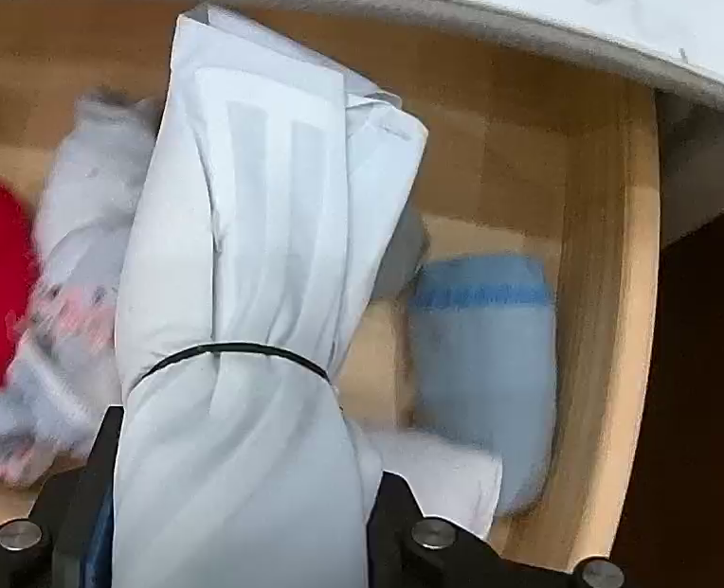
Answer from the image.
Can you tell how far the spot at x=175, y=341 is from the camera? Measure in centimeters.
9.4 centimeters
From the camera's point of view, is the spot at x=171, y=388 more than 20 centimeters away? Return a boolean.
false
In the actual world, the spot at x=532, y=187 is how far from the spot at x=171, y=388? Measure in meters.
0.230 meters
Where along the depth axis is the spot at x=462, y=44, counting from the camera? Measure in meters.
0.289 meters
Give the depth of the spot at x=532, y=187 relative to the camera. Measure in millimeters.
277 millimeters
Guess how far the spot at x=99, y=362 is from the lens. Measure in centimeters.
17.6 centimeters
